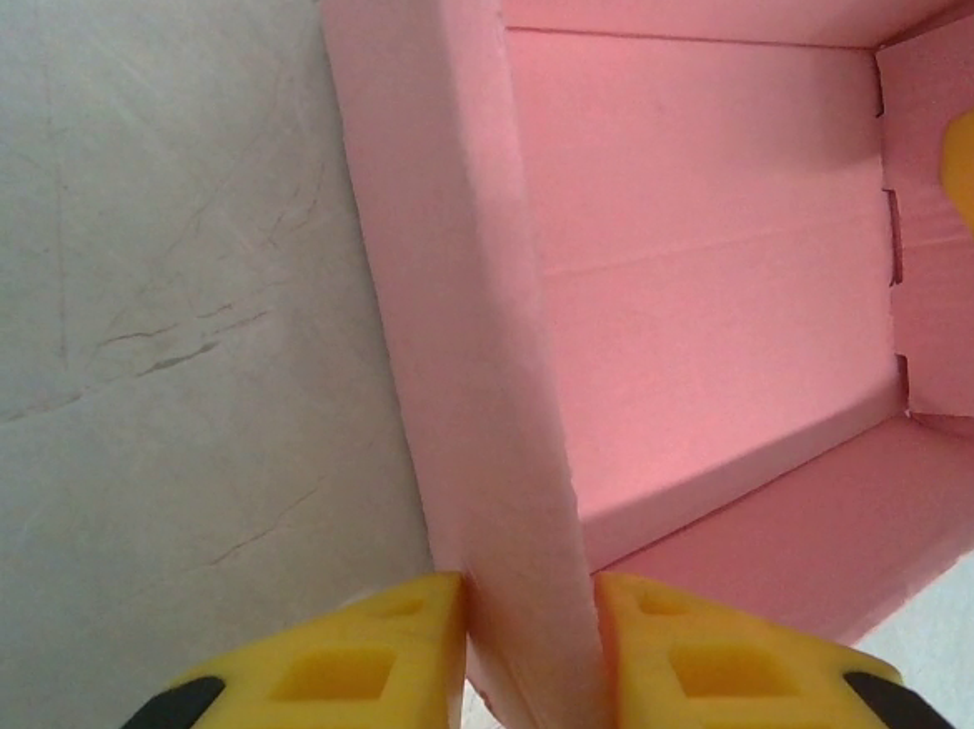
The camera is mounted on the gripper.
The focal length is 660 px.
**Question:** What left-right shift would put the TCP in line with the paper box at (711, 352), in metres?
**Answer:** 0.039 metres to the right

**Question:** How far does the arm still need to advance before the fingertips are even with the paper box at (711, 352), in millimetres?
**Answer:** 58 millimetres

